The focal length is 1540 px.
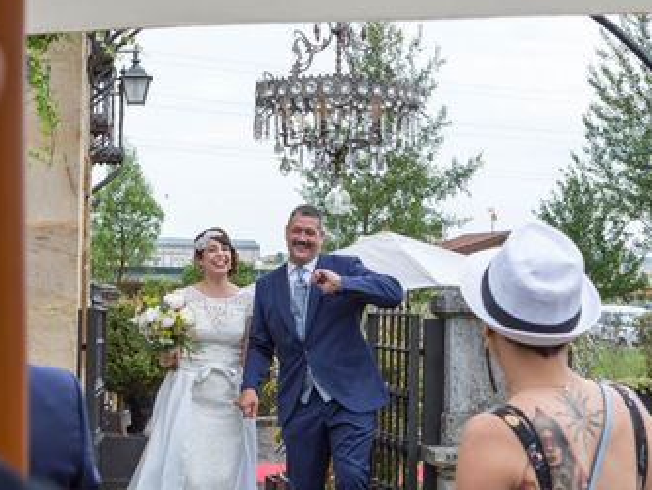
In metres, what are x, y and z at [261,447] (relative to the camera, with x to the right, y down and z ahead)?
(-0.75, 2.35, 17.99)

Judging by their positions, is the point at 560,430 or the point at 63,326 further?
the point at 63,326

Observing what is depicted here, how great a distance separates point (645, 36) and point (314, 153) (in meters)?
41.7

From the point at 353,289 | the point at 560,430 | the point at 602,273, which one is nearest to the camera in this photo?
the point at 560,430

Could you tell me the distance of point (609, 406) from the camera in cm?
326

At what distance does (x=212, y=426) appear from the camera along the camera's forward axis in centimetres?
1002

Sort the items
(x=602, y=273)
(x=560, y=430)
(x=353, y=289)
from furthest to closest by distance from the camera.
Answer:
(x=602, y=273)
(x=353, y=289)
(x=560, y=430)

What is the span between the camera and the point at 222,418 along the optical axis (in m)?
10.0

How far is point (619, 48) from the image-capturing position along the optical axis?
57.8 metres

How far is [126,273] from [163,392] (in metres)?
36.3

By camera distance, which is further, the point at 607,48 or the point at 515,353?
the point at 607,48

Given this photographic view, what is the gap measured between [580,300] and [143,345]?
11.8m

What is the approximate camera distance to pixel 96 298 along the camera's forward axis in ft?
51.2

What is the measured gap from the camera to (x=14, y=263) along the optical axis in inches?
68.2

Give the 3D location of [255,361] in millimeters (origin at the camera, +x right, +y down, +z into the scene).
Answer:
(-431, 715, 9514)

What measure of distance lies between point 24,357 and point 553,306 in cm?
179

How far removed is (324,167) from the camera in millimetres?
18059

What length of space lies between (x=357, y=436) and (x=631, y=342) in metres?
21.1

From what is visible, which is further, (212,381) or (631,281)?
(631,281)

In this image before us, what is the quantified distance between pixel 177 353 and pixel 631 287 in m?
42.5

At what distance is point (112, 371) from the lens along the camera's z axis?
14.8m

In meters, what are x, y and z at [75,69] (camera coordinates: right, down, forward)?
(-1.65, -1.15, 10.34)

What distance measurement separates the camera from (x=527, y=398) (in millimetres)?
3201
